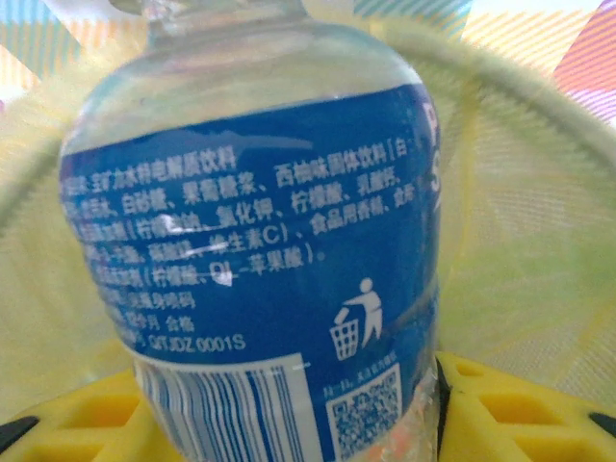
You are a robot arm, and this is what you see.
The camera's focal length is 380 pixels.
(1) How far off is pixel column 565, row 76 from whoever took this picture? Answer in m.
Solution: 0.33
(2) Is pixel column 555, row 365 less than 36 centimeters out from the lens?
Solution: Yes.
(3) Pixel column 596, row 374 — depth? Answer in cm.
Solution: 13
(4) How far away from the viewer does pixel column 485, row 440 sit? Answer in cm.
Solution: 6
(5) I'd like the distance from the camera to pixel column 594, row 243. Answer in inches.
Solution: 5
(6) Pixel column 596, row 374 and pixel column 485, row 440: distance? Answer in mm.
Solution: 98
